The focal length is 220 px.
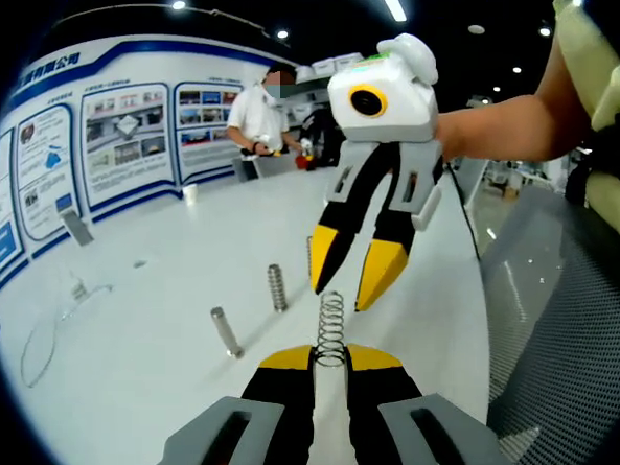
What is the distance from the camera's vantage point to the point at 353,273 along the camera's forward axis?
312mm

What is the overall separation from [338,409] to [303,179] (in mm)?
1168

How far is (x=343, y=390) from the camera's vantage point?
0.146m

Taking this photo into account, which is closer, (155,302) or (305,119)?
(155,302)

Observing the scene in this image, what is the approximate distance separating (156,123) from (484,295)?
2.510 meters

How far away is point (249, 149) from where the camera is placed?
1.410 metres

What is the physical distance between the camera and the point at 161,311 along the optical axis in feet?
0.802

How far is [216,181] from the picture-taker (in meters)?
2.428

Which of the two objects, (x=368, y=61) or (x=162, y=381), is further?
(x=162, y=381)

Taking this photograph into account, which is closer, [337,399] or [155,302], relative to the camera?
[337,399]

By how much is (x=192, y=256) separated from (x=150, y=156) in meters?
1.973

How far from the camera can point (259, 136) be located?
1.449m

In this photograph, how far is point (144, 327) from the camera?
0.698 ft

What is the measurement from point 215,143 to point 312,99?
6.649ft

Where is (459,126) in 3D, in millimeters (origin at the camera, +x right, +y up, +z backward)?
(157, 116, -177)

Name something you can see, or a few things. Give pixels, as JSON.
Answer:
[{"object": "spring", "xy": [329, 322]}]

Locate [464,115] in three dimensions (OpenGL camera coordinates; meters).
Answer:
(0.170, 0.135, -0.177)

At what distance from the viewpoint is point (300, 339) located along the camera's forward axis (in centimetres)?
20.5
